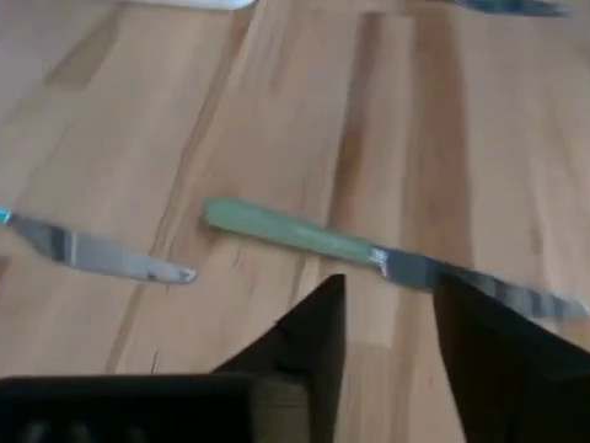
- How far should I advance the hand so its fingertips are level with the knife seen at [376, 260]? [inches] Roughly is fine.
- I'd say 4 in.
